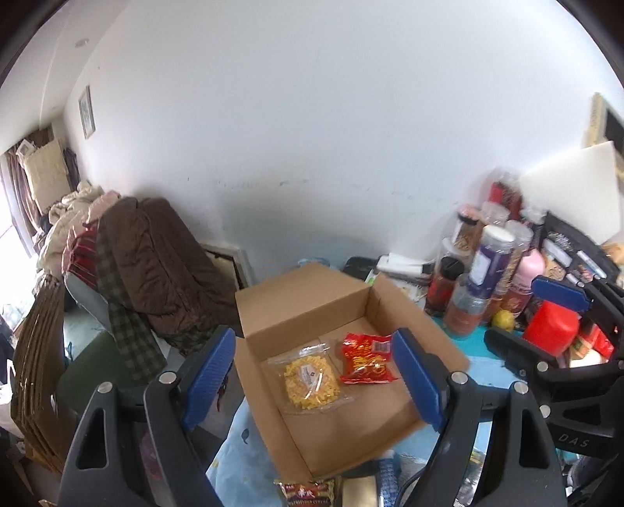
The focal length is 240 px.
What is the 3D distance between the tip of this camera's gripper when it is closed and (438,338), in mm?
248

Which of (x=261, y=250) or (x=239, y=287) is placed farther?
(x=239, y=287)

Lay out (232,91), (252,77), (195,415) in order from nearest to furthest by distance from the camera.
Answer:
1. (195,415)
2. (252,77)
3. (232,91)

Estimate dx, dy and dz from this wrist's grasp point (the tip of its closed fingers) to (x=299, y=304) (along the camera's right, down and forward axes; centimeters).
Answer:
(-2.0, 3.5, 27.5)

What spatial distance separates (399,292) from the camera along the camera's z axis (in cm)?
35.3

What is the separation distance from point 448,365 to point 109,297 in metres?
0.758

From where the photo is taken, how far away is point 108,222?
497 millimetres

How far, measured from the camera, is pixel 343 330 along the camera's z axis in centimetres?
43.8

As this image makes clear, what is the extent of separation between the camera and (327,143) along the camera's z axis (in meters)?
0.517

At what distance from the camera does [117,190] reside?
1.134 meters

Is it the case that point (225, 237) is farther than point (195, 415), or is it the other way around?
point (225, 237)

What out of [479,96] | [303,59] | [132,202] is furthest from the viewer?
[132,202]

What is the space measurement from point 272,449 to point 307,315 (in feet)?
0.721

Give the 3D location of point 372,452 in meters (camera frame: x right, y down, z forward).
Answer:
(0.083, 0.256, 0.244)

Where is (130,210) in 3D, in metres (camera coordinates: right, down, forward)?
(-0.551, -0.163, 0.562)

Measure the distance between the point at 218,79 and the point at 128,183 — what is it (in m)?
0.944

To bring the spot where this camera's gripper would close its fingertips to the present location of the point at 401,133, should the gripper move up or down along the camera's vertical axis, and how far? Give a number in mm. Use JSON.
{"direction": "up", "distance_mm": 313}

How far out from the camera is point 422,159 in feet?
1.457

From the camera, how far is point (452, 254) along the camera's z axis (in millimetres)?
461

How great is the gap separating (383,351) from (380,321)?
0.217 feet

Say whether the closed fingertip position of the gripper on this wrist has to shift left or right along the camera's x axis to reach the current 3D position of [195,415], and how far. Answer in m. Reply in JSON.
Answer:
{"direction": "left", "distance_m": 0.038}

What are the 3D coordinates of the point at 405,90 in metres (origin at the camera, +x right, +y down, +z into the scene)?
(0.192, -0.355, 0.367)

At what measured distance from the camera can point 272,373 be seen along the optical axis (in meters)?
0.378

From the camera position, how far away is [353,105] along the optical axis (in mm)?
435

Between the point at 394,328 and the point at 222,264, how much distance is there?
76.1cm

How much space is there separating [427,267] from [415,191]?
186mm

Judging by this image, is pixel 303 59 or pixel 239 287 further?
pixel 239 287
